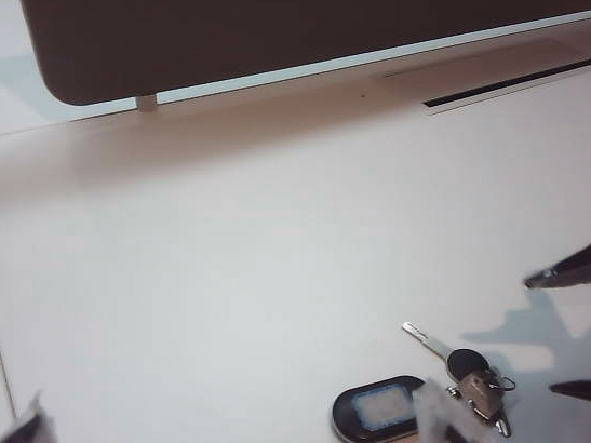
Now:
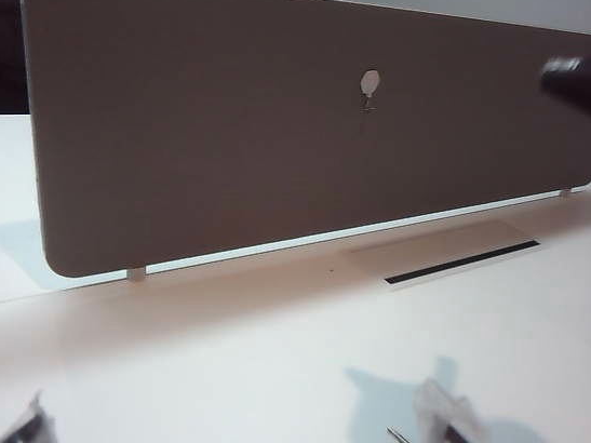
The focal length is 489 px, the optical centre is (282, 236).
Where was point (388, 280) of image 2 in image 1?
[427, 104]
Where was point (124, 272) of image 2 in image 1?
[133, 101]
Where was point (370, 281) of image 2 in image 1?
[406, 105]
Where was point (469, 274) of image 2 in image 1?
[518, 95]
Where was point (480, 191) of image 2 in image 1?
[534, 2]
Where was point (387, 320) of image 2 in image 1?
[426, 143]
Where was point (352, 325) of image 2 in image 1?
[387, 149]
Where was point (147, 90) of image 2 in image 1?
out of view
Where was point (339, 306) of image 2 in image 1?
[372, 131]
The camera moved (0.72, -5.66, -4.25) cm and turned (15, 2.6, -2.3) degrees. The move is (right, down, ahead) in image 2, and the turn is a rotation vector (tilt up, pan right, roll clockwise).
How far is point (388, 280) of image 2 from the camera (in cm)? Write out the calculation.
In image 1: (427, 104)
Lens distortion: small
With the camera's turn undone = (427, 104) rotated by (-15, -2.6, 2.3) degrees = (401, 241)
Shift in y = 241 − 280 = -39 px
Pixels from centre = 241 − 236 = 5 px
Depth = (focal length × move down − pixels from centre × move ahead) ÷ shift = (489 × (-5.66) − 5 × (-4.25)) ÷ (-39) = (-2767.74 − (-21.25)) ÷ (-39) = -2746.49 ÷ (-39) = 70.4 cm
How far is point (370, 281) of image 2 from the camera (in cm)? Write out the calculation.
In image 1: (406, 105)
Lens distortion: small
With the camera's turn undone = (406, 105) rotated by (-15, -2.6, 2.3) degrees = (381, 241)
Shift in y = 241 − 281 = -40 px
Pixels from centre = 241 − 236 = 5 px
Depth = (focal length × move down − pixels from centre × move ahead) ÷ shift = (489 × (-5.66) − 5 × (-4.25)) ÷ (-40) = (-2767.74 − (-21.25)) ÷ (-40) = -2746.49 ÷ (-40) = 68.7 cm
